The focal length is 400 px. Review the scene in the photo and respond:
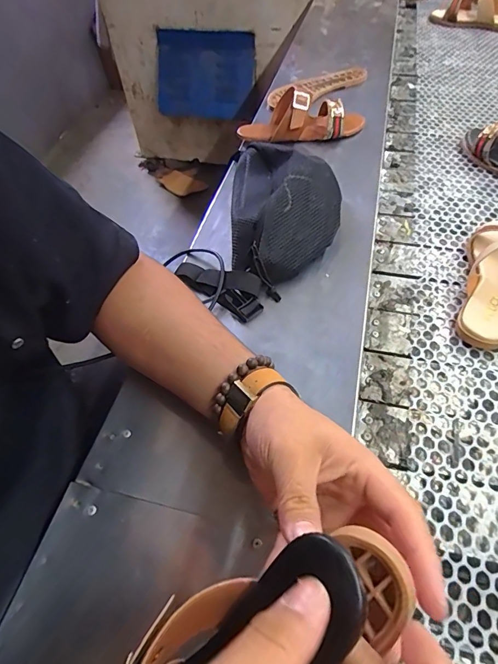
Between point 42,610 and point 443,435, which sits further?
point 443,435

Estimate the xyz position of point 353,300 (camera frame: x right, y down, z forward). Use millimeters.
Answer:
(127, -38, 492)

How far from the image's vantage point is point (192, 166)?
6.650 ft

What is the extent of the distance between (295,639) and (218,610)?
9.2 cm

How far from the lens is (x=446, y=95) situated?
0.862 metres

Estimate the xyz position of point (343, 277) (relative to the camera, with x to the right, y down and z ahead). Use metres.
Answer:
(0.120, -0.069, 0.513)

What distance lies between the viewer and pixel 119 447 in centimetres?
39.5

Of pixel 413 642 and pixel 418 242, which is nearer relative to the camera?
pixel 413 642

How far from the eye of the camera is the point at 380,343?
47.6 cm

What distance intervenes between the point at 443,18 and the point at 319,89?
59.7 centimetres

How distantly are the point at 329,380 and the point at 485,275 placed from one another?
262 millimetres

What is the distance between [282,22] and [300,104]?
1095 mm

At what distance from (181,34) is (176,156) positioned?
0.541 metres

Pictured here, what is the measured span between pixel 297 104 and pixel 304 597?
69.9cm

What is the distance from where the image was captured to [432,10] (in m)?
1.168

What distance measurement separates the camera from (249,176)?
24.12 inches

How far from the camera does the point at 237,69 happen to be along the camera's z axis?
1610mm

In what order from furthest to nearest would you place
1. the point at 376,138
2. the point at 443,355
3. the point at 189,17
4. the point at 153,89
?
the point at 153,89 > the point at 189,17 > the point at 376,138 > the point at 443,355

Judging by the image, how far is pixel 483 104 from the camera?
0.829 meters

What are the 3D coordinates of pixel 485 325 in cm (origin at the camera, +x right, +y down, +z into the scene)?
(26.9, -0.7, 46.0)

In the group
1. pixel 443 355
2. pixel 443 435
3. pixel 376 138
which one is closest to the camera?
pixel 443 435

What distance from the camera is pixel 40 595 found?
1.069 ft

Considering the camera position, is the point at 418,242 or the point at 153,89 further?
the point at 153,89
